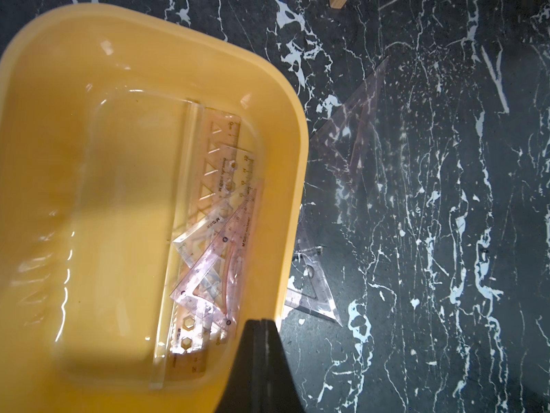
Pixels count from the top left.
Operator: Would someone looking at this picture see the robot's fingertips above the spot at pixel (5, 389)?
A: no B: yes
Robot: B
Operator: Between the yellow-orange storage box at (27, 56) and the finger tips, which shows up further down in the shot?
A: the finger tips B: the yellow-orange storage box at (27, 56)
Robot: A
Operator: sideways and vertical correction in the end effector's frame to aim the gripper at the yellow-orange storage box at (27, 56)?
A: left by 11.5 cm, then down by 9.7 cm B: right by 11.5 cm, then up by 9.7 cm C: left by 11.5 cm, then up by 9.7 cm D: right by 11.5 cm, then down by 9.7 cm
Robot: C
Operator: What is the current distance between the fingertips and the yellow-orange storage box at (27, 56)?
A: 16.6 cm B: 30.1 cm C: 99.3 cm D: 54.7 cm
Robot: A
